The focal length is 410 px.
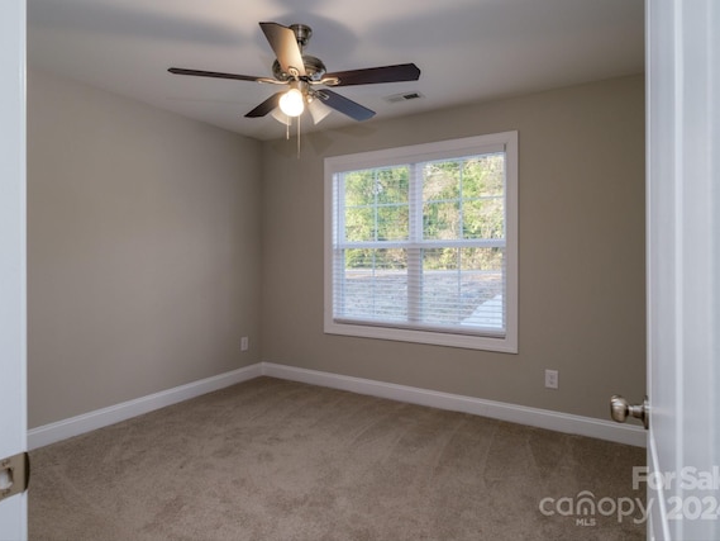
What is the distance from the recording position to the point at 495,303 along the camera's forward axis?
3290 millimetres

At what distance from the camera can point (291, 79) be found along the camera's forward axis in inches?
83.4

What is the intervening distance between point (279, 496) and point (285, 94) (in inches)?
83.0

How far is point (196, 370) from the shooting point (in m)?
3.77

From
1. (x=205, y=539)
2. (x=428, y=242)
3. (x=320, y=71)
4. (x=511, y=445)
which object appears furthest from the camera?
(x=428, y=242)

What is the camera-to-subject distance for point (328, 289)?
4038 mm

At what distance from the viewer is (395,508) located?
2.05 m

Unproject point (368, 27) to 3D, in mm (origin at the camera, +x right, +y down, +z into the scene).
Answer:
(48, -1336, 2258)

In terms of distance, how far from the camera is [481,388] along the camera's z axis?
10.8 feet

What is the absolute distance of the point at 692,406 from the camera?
43 cm

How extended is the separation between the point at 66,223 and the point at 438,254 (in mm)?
2804

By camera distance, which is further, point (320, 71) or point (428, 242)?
point (428, 242)

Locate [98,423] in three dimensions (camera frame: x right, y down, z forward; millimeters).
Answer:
(-1922, 1122, 3005)

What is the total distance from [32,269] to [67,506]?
1504mm

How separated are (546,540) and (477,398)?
4.90 ft

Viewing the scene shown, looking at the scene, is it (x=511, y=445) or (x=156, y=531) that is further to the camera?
(x=511, y=445)

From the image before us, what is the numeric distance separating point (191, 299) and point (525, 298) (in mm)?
2857

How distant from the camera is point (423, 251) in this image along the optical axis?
3594mm

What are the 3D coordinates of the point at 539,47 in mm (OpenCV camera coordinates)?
(1071, -1328, 2454)

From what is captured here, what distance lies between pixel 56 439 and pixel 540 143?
13.2ft

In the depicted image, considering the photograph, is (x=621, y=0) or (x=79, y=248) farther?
(x=79, y=248)

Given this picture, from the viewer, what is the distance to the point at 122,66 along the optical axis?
269 centimetres

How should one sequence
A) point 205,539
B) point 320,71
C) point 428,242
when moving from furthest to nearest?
point 428,242, point 320,71, point 205,539
